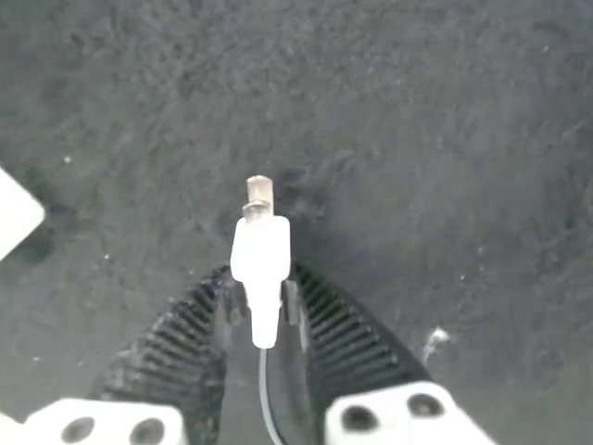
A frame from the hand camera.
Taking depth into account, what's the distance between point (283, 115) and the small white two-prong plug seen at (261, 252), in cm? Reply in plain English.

Around 4 cm.

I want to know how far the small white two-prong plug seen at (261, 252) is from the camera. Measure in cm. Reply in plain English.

The depth is 11 cm.

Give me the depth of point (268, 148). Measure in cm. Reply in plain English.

The depth is 12 cm.

